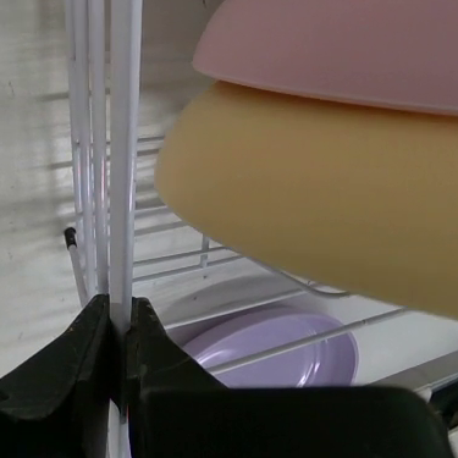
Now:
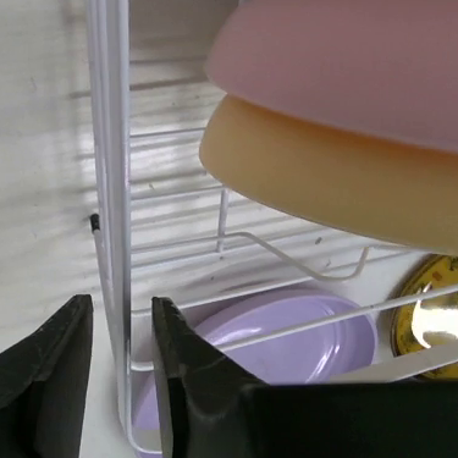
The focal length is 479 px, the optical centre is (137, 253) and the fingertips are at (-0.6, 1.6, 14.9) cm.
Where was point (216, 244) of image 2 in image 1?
[200, 259]
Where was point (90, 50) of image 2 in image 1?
[70, 45]
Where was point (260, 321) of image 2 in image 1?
[243, 342]
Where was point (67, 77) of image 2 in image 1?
[41, 77]
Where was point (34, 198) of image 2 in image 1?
[9, 210]
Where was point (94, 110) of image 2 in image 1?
[72, 114]
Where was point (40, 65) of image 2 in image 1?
[13, 64]
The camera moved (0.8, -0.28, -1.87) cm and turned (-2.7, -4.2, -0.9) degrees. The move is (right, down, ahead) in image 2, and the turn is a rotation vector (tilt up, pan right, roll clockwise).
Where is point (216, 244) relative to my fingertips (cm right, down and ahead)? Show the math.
Same point in image 1: (200, 259)
Lens distortion: small
Without the rotation = (200, 259) rotated by (2.7, 4.2, 0.9) degrees = (236, 238)
Parallax in x = 236 - 216 = 20 px
Pixels from centre = 236 - 137 = 99 px
Depth = (focal length * move right - pixels from centre * move ahead) / parallax = (479 * 0.8 - 99 * (-1.87)) / 20 = (383.2 - (-185.13)) / 20 = 568.33 / 20 = 28.4 cm
Right of the camera = (x - centre x) * depth / focal length = (216 - 137) * 28.4 / 479 = 4.7 cm
Down from the camera = (y - centre y) * depth / focal length = (244 - 253) * 28.4 / 479 = -0.5 cm
From the fingertips = (right, down, depth) - fingertips = (4.7, -0.5, 28.4) - (-0.6, 1.6, 14.9) = (5.3, -2.1, 13.5) cm
Would closing now pinch that exact spot? no
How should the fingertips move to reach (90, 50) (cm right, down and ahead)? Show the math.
Same point in image 1: (70, 45)
Lens distortion: small
Without the rotation = (70, 45) rotated by (2.7, 4.2, 0.9) degrees = (108, 18)
Parallax in y = 18 - 50 = -32 px
Pixels from centre = 18 - 253 = -235 px
Depth = (focal length * move down - pixels from centre * move ahead) / parallax = (479 * (-0.28) - (-235) * (-1.87)) / (-32) = (-134.12 - 439.45) / (-32) = -573.57 / (-32) = 17.9 cm
Right of the camera = (x - centre x) * depth / focal length = (90 - 137) * 17.9 / 479 = -1.8 cm
Down from the camera = (y - centre y) * depth / focal length = (50 - 253) * 17.9 / 479 = -7.6 cm
From the fingertips = (right, down, depth) - fingertips = (-1.8, -7.6, 17.9) - (-0.6, 1.6, 14.9) = (-1.2, -9.2, 3.0) cm
Would closing now pinch that exact spot? no
